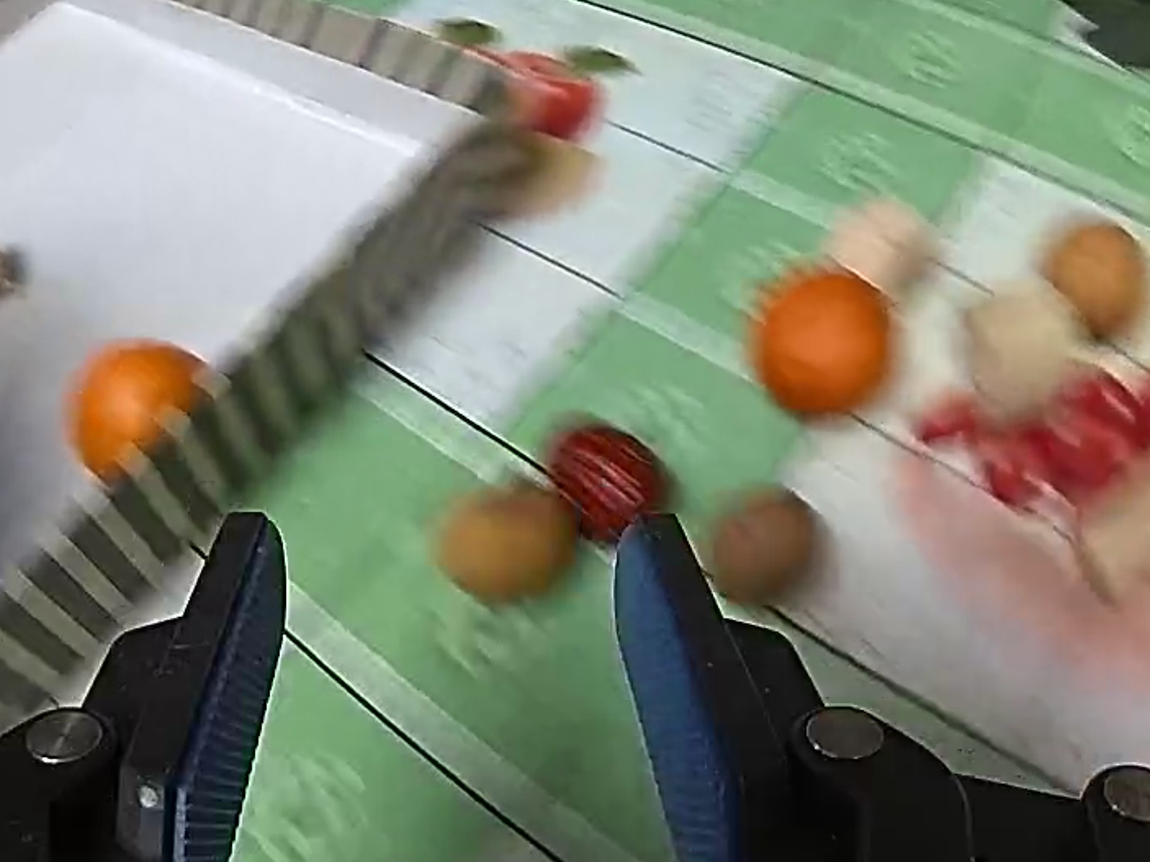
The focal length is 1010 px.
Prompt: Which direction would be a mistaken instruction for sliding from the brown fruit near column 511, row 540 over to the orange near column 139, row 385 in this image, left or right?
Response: Right

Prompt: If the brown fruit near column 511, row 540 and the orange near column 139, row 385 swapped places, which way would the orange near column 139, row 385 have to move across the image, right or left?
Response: Right

